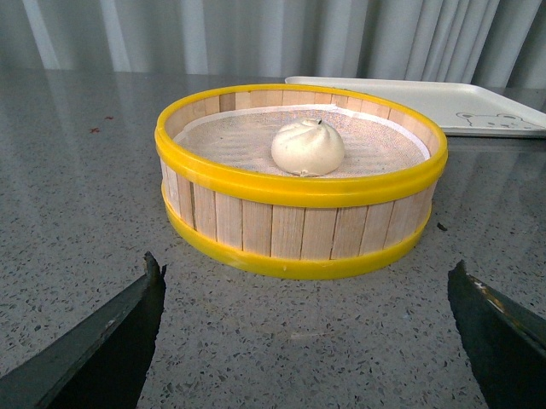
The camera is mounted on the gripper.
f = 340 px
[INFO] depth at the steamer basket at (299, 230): 7.5 in
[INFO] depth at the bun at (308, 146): 10.2 in
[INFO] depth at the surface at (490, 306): 3.2 in
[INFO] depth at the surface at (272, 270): 8.1 in
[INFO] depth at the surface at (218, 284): 8.0 in
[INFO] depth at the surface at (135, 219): 9.9 in
